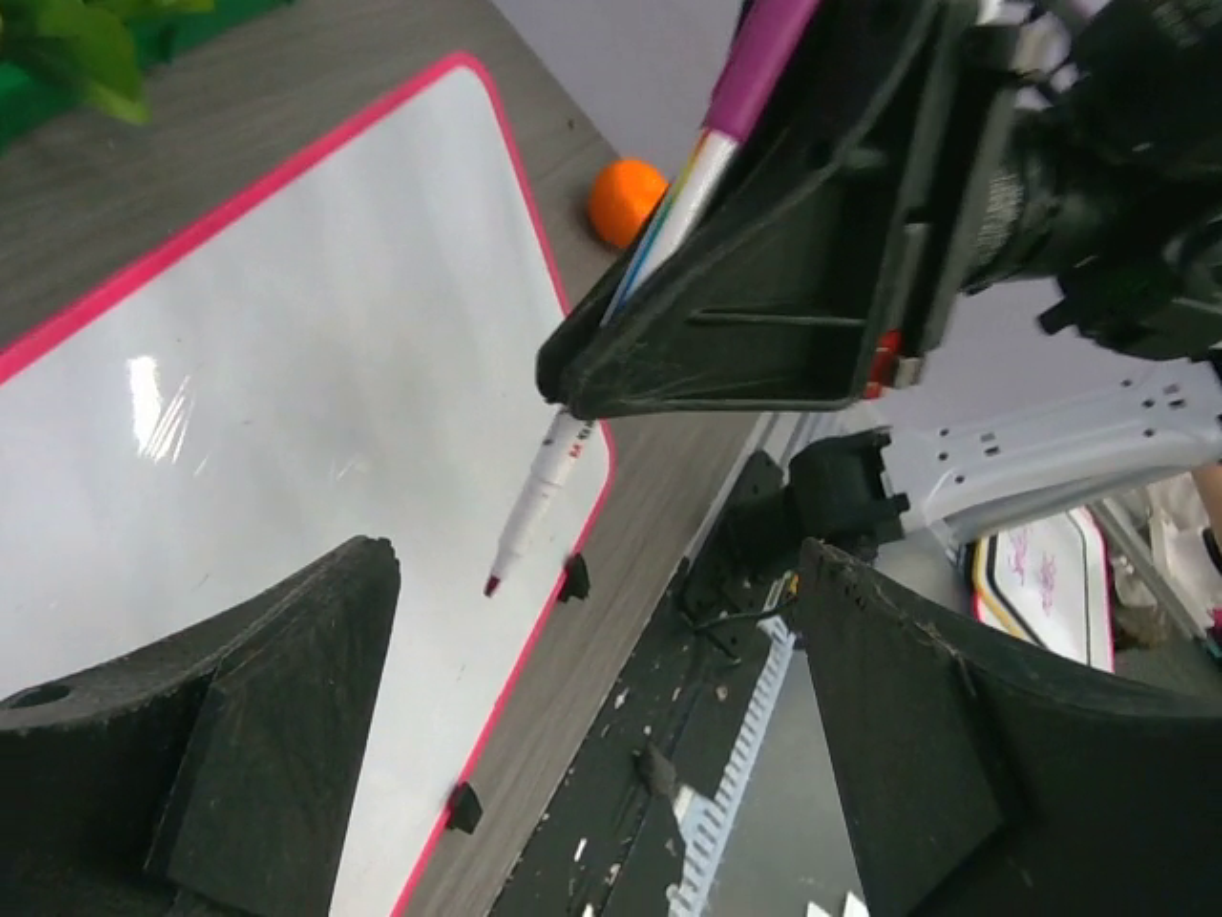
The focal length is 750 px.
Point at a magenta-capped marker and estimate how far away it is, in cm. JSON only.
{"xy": [774, 27], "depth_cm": 17.1}
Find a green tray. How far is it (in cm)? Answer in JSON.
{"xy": [31, 104], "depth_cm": 36.6}
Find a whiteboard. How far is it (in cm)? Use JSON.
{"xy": [302, 381], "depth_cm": 27.1}
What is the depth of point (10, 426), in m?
0.18
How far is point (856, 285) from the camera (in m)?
0.19
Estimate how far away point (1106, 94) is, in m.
0.21
